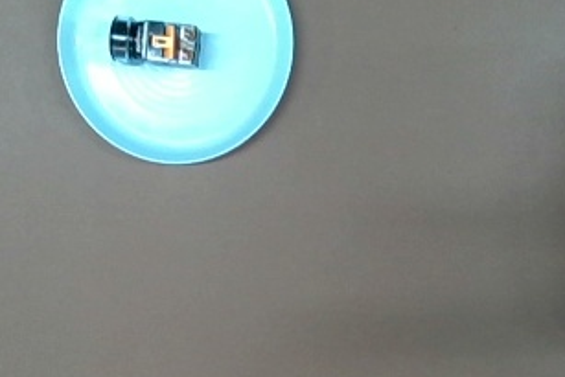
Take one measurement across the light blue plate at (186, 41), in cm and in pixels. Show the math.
Actual size: about 18.4 cm
Edges: (57, 41), (291, 41)
Apparent size = 291 - 57 = 234 px
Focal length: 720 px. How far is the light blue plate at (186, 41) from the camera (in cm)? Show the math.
Depth = focal length * actual size / apparent size = 720 * 18.4 / 234 = 56.6 cm
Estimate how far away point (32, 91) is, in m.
0.58
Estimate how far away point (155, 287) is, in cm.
61.3
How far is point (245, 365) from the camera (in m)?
0.62
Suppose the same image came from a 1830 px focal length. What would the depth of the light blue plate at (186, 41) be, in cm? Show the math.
Depth = focal length * actual size / apparent size = 1830 * 18.4 / 234 = 143.9 cm
